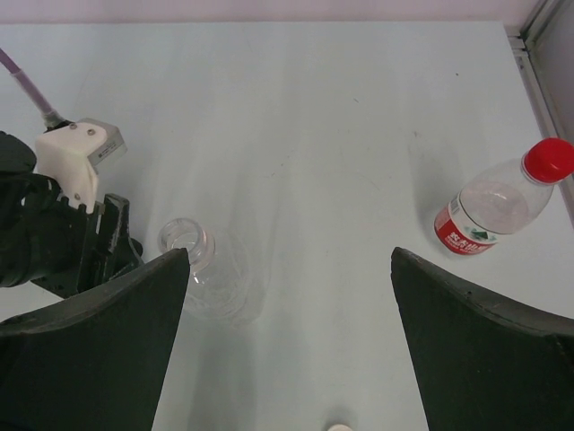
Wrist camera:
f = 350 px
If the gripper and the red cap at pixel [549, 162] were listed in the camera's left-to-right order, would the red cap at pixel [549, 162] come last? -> yes
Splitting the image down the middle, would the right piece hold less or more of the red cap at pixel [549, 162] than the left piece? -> more
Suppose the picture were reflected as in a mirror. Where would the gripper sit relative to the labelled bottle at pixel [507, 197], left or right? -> right
